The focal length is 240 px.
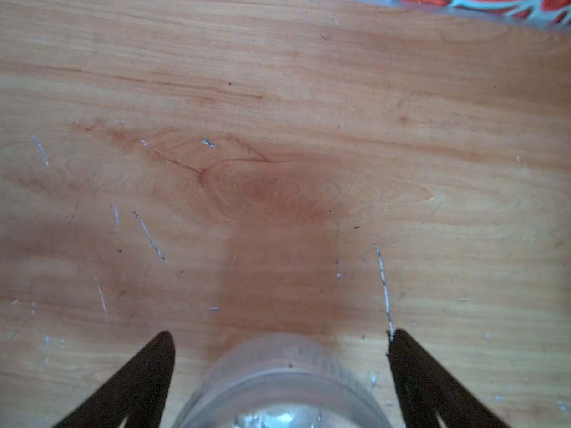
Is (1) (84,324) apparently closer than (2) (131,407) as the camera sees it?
No

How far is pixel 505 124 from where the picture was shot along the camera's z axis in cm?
18.2

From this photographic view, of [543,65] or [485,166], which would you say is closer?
[485,166]

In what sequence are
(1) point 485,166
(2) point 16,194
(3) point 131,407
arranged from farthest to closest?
(1) point 485,166, (2) point 16,194, (3) point 131,407

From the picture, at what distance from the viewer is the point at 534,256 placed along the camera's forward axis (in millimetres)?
159

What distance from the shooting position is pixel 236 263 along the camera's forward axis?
141 millimetres

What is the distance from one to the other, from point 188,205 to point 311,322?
0.320 feet

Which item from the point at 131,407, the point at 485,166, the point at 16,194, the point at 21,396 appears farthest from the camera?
the point at 485,166

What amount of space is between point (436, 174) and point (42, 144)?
259 millimetres

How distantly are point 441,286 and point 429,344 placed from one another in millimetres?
32

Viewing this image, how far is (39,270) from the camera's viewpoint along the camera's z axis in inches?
5.12

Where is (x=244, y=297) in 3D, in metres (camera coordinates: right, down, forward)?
(-0.024, 0.044, 0.137)

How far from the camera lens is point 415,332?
0.142 meters

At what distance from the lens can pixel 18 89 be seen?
15.4cm

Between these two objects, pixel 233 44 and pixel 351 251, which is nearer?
pixel 351 251

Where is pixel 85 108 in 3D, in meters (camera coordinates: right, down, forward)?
(-0.135, -0.066, 0.155)

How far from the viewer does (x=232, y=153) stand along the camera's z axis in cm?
15.7

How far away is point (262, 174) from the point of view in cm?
15.5

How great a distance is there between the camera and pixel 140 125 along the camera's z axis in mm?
156

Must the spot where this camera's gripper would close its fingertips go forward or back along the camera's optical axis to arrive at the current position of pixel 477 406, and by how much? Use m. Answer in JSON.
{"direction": "back", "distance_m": 0.033}

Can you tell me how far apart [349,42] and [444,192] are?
0.129 m

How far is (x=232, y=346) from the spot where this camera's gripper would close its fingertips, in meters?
0.047

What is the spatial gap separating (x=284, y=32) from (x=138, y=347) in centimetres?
22.3

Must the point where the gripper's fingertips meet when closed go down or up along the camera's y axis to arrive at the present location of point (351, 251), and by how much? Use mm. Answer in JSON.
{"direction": "up", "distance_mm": 26}

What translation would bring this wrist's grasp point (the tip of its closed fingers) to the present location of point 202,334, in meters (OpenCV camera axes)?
(-0.043, 0.013, 0.034)

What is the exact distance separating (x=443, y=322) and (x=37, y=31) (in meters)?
0.330

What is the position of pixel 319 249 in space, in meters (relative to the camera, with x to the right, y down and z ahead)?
(0.020, 0.020, 0.148)
